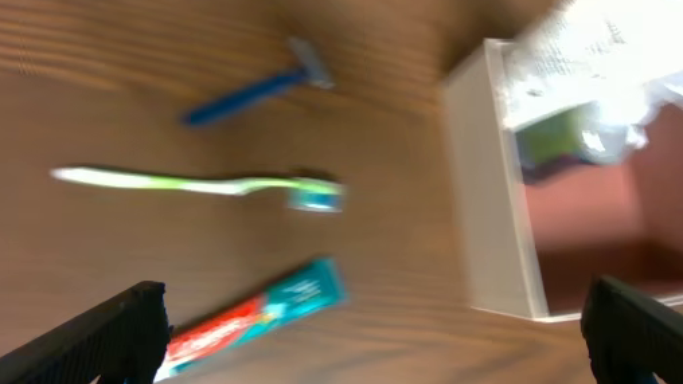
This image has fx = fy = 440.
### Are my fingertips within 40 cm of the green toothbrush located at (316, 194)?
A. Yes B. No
A

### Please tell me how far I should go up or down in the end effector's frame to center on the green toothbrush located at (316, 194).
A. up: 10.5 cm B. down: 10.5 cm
B

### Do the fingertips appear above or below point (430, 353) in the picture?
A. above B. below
A

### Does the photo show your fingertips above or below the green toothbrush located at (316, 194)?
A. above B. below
B

